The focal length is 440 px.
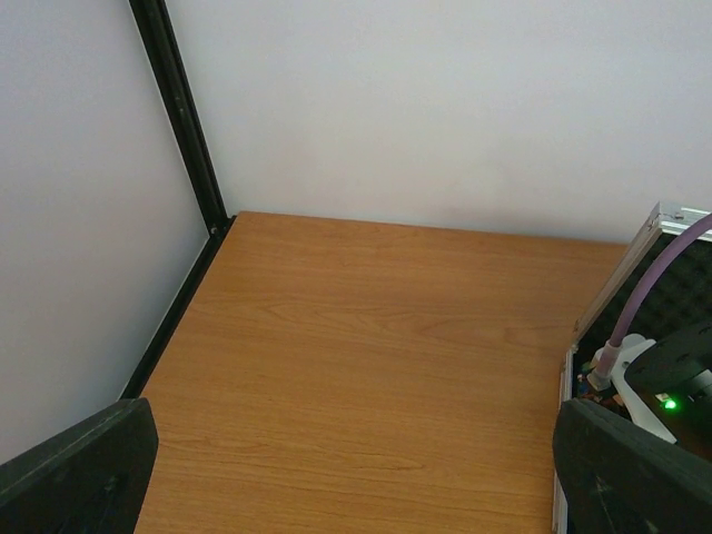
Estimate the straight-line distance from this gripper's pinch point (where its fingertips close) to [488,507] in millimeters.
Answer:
388

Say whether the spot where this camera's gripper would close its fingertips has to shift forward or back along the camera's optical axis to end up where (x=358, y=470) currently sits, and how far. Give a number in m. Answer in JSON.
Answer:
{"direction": "forward", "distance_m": 0.338}

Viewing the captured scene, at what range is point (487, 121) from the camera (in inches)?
22.05

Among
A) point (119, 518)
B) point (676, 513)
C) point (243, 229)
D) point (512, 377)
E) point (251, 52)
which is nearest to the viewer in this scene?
point (676, 513)

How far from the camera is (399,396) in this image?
19.25 inches

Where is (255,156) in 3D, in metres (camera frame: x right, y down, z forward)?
(-0.145, -0.170, 0.653)

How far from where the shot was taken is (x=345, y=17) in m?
0.495

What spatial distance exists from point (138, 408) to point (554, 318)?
1.858 feet

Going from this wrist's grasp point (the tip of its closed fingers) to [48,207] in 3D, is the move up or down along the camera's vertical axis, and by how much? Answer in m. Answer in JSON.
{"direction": "up", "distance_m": 0.094}

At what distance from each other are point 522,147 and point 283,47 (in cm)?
33.4

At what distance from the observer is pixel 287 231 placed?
2.269ft

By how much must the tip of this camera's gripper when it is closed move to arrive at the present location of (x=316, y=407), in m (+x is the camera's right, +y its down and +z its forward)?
(-0.040, 0.119, 0.386)

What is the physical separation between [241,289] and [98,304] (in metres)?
0.177

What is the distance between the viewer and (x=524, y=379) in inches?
19.77

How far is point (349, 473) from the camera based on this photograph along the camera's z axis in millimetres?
431

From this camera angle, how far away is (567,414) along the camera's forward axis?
8.9 cm

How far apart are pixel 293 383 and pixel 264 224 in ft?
0.977

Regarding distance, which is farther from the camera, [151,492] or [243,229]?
[243,229]

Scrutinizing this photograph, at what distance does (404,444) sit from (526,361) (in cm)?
18.5

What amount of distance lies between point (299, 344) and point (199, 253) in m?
0.291

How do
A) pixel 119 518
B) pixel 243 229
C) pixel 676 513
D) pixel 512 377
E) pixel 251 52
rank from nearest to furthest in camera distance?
pixel 676 513 → pixel 119 518 → pixel 512 377 → pixel 251 52 → pixel 243 229

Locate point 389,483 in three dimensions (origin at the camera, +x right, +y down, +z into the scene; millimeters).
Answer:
(37, 210, 424)

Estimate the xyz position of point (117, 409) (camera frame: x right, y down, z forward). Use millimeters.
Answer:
(-46, 27, 84)

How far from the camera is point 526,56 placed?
1.625ft

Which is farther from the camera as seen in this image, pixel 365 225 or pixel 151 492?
pixel 365 225

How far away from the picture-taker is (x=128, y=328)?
1.837 ft

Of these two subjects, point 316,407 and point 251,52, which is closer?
point 316,407
